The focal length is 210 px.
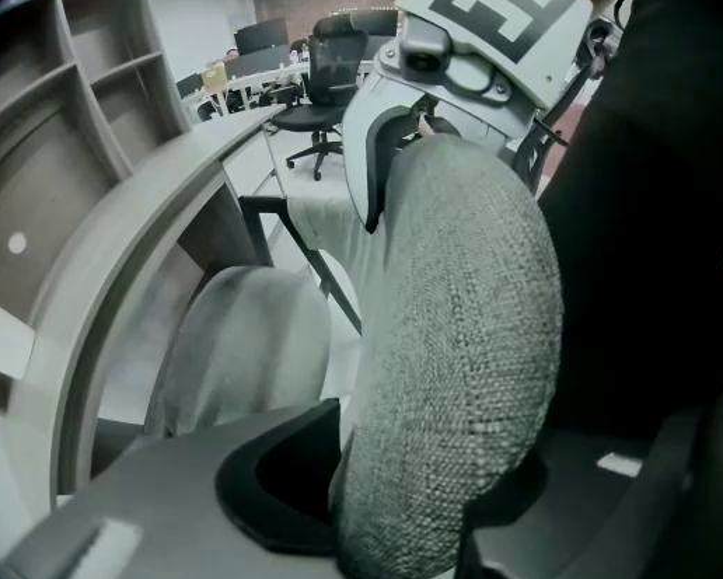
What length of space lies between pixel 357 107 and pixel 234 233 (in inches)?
22.45

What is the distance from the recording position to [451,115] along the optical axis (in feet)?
0.347

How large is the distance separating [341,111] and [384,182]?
5.280ft

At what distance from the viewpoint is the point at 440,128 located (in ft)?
0.376

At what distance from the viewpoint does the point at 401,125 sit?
0.126 metres

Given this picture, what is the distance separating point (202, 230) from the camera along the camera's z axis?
56.1cm

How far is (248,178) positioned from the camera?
19.36 inches

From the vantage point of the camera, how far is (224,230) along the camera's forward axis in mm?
552

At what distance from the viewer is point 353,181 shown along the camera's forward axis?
0.150 m

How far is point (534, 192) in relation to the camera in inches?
29.71

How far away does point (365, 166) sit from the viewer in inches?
5.51

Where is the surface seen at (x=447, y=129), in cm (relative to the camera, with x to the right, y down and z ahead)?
(5.4, -10.5, 11.3)

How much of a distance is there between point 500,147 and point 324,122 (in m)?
1.538

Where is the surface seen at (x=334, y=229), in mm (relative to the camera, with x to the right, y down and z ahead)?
(-27, -59, 202)

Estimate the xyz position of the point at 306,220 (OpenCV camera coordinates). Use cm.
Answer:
(-5.7, -7.0, 20.9)
